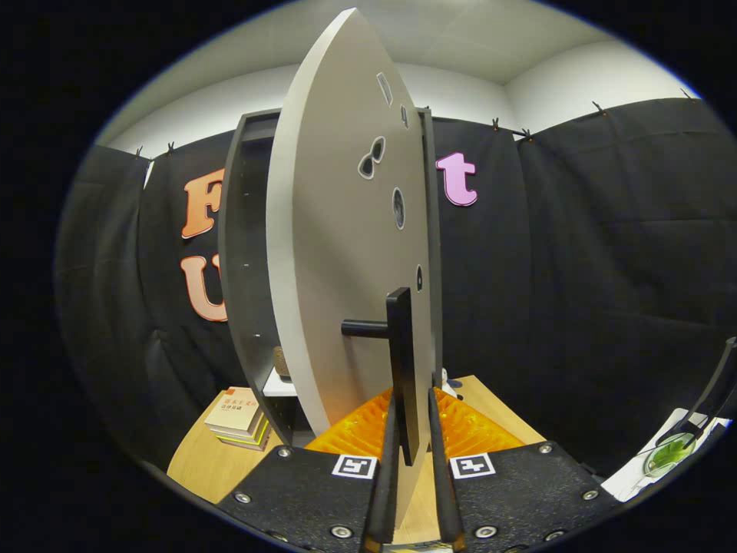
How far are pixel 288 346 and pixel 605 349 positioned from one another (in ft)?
3.421

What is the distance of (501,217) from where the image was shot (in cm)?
87.5

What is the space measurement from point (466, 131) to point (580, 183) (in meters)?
0.526

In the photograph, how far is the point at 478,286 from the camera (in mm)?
917

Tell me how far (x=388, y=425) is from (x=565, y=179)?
1102mm

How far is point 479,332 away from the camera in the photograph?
93.5 cm

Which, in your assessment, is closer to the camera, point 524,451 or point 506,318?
point 524,451

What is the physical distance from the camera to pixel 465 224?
89.5 centimetres

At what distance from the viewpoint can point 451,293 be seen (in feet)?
3.070

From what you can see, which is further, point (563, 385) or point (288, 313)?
point (563, 385)

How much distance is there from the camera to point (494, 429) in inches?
3.03

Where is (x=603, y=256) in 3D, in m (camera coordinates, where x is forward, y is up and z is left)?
(0.598, 0.098, -0.820)

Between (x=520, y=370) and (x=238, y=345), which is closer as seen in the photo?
(x=238, y=345)

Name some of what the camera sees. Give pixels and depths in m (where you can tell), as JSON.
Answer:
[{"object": "wooden tabletop", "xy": [209, 460]}, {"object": "white sheet", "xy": [636, 476]}, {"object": "slim black stand", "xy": [725, 372]}, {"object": "white shelf", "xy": [280, 385], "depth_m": 0.436}]

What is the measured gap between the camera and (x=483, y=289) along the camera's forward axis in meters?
0.916

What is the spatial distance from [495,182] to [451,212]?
0.250m

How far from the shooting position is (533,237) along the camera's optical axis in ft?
2.896

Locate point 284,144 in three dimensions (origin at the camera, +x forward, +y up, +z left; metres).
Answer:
(0.097, 0.070, 0.042)
